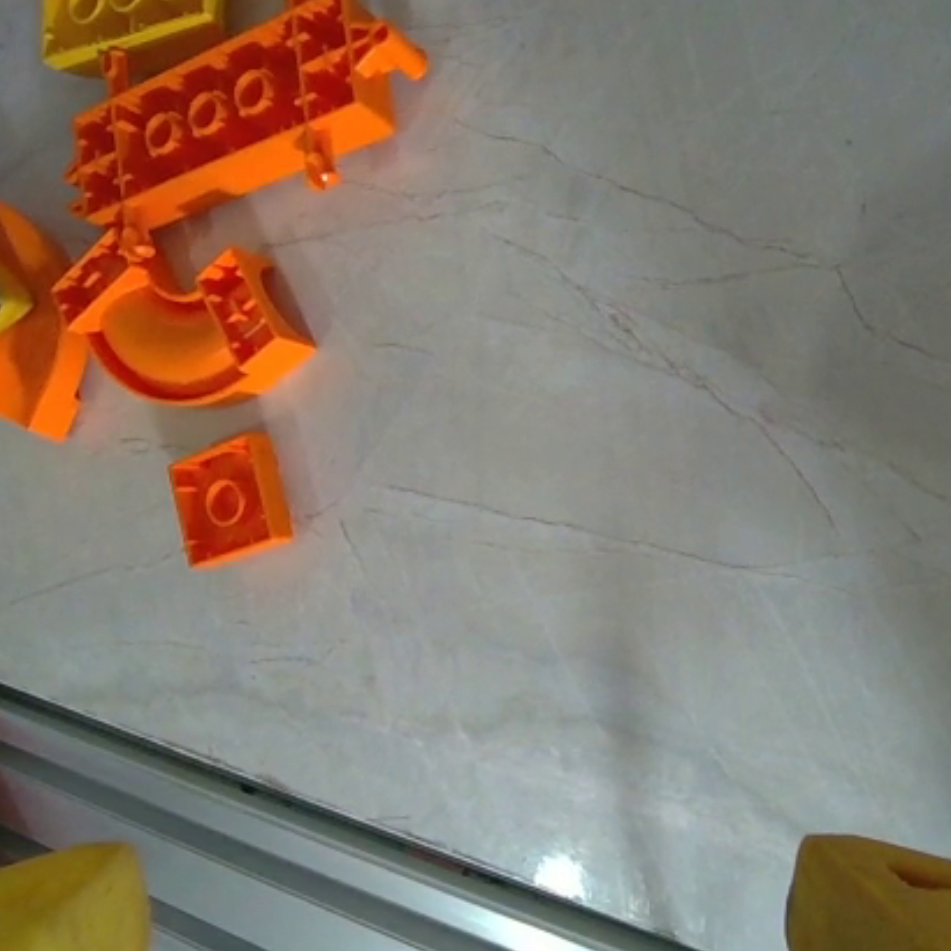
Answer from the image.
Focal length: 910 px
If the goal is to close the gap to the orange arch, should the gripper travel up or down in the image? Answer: Up.
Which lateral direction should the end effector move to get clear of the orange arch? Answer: Right.
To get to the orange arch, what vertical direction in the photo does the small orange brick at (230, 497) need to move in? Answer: Up.
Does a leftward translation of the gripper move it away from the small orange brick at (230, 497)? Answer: Nope.
